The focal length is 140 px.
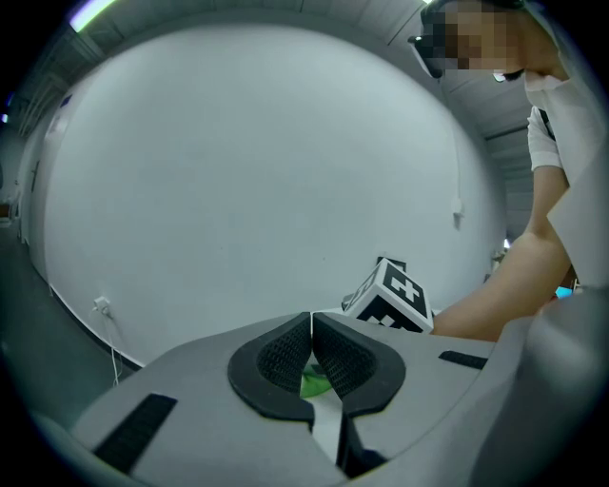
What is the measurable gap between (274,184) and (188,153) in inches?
12.73

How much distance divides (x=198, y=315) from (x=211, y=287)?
0.128 meters

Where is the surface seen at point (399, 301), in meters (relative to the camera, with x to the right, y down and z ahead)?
(0.073, 0.047, 0.099)

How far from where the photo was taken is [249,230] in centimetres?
41.9

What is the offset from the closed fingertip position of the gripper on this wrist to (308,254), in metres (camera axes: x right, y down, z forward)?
(-0.004, -0.019, 0.352)

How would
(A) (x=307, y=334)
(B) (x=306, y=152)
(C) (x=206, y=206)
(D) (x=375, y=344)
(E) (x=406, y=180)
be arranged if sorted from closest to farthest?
(D) (x=375, y=344)
(A) (x=307, y=334)
(C) (x=206, y=206)
(B) (x=306, y=152)
(E) (x=406, y=180)

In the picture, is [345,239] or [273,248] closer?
[273,248]

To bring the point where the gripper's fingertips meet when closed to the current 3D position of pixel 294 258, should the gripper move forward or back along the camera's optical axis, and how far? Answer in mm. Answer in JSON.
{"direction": "forward", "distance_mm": 343}

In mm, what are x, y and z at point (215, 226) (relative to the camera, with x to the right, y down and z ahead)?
(-282, -52, 397)

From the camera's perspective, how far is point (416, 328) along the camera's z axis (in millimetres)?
90

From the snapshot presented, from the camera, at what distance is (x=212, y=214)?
392mm

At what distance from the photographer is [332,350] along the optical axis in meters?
0.080

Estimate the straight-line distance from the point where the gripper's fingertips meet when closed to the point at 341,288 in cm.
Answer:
41.1

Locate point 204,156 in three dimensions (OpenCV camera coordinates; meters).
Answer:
(-0.336, -0.285, 0.366)

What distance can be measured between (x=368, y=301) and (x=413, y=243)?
1.983ft

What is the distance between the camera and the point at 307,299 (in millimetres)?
468

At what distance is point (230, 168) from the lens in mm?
390

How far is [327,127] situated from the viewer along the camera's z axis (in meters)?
0.436

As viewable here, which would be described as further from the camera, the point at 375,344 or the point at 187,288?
the point at 187,288

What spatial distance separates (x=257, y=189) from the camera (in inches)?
16.27

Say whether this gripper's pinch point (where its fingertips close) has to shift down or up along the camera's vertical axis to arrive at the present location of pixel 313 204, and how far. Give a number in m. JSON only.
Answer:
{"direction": "up", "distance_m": 0.179}

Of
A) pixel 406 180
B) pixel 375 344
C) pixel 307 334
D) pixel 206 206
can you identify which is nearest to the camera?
pixel 375 344

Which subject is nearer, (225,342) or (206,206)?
(225,342)

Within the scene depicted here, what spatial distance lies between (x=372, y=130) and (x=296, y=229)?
1.690 ft

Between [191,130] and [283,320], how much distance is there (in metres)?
0.643

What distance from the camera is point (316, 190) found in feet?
1.479

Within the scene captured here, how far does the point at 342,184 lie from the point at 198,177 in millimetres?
475
